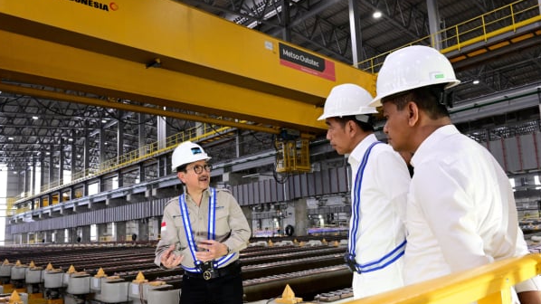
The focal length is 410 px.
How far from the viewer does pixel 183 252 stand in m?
2.91

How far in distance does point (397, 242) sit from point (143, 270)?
5421mm

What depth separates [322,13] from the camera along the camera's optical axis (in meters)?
19.0

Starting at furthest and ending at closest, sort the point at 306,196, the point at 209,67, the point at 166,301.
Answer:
the point at 306,196 > the point at 209,67 > the point at 166,301

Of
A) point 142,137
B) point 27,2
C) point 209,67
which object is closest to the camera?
point 27,2

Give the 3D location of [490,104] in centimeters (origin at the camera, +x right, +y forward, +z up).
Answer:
(571, 1056, 123)

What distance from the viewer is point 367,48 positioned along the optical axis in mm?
21985

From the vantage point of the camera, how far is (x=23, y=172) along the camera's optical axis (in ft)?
155

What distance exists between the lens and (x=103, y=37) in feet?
17.5

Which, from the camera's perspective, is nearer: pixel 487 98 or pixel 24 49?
pixel 24 49

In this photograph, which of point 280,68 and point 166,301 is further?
point 280,68

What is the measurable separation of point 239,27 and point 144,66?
5.63 feet

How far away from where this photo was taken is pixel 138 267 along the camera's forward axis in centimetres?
719

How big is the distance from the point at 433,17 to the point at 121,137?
20.7 m

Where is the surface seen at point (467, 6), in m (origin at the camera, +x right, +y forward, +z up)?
(8.78, 18.24, 6.48)

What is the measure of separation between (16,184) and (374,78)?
161 feet

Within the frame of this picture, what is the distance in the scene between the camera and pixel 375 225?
1842mm

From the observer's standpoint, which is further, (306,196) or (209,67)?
(306,196)

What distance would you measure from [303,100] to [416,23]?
1353 centimetres

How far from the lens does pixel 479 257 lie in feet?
3.75

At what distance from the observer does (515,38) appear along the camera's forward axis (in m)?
10.8

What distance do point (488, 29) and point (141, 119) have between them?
67.2ft

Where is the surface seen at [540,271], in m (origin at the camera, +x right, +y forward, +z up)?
(1.00, 1.50, -0.44)
